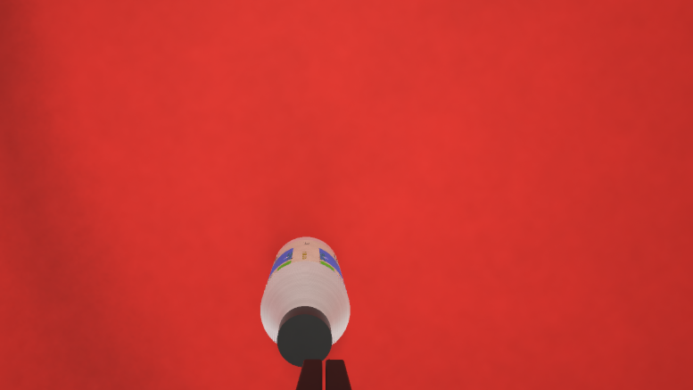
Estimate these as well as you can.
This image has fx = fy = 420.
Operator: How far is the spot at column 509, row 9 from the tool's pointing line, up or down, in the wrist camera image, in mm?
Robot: A correction of 199 millimeters up.
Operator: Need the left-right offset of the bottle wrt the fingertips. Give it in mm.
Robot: It's 11 millimeters left.
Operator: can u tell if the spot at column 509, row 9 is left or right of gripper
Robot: Confirmed: right.
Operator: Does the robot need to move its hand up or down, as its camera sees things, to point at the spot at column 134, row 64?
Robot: Go up to aim at the spot at column 134, row 64.
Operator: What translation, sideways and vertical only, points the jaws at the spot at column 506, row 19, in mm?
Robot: Just 154 millimeters right and 191 millimeters up.
